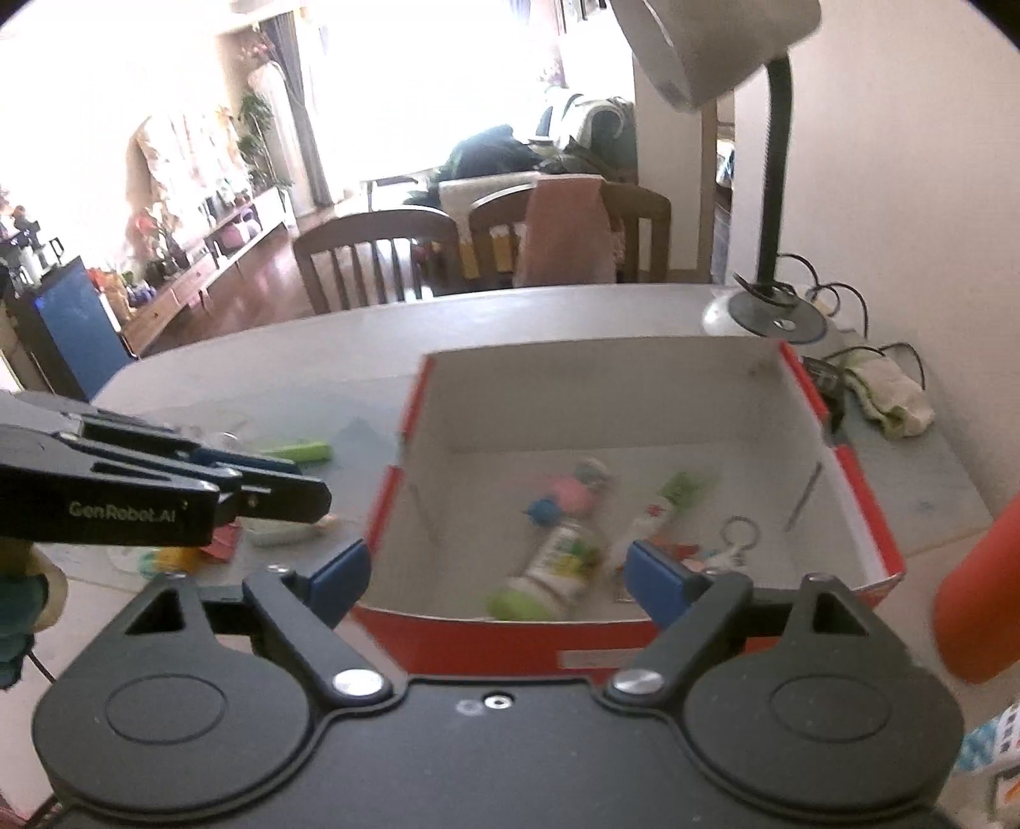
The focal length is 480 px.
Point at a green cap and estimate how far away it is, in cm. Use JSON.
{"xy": [511, 606], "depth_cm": 25.3}
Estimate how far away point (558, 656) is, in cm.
21.6
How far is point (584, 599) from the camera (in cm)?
29.1
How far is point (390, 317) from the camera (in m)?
0.610
